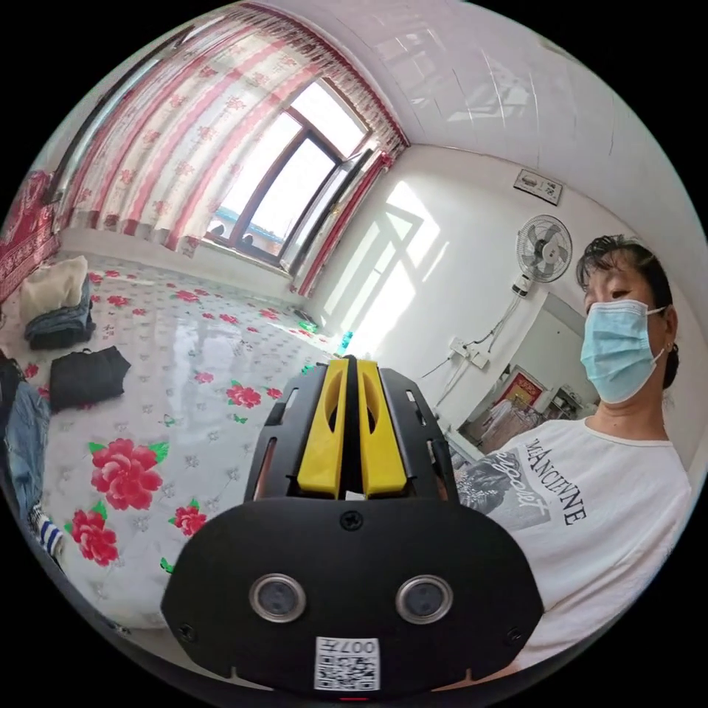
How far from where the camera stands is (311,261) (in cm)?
223.2

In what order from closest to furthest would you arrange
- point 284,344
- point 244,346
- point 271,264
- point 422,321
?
1. point 244,346
2. point 284,344
3. point 422,321
4. point 271,264

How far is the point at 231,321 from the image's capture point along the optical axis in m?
1.31

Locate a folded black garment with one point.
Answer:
(88, 377)

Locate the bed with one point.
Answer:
(184, 368)

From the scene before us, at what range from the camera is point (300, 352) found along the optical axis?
1536mm

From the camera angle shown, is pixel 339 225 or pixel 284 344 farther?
pixel 339 225

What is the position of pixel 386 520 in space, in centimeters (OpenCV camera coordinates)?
(0.8, 4.4, 4.6)

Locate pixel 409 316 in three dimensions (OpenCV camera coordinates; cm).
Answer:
(50.5, -41.3, 191.8)

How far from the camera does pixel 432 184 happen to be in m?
1.75

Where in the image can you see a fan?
(544,249)

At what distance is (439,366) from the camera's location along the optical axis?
1.73m

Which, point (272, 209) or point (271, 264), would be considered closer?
point (272, 209)

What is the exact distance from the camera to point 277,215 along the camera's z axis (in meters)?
1.97

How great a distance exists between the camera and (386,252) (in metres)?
2.07

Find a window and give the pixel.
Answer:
(288, 192)

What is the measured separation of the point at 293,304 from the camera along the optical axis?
2535 mm

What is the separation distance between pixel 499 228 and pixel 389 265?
1.19 metres

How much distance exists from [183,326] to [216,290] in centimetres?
98.8

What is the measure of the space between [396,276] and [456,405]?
1.38 metres

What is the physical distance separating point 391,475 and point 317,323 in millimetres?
2555
